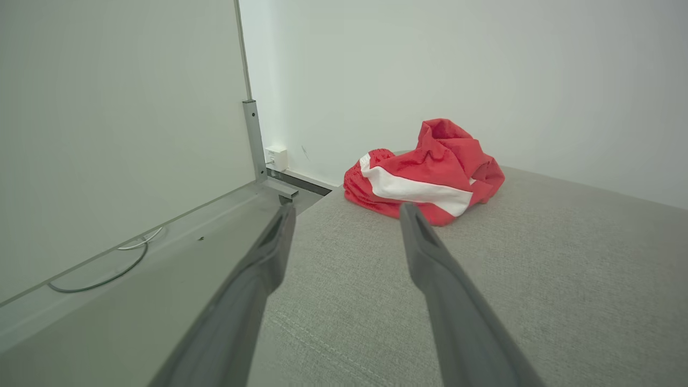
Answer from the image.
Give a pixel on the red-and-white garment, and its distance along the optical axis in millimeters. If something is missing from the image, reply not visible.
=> column 430, row 166, 316mm
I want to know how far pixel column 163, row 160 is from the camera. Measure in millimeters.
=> 712mm
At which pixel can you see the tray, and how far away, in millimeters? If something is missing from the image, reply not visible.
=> not visible
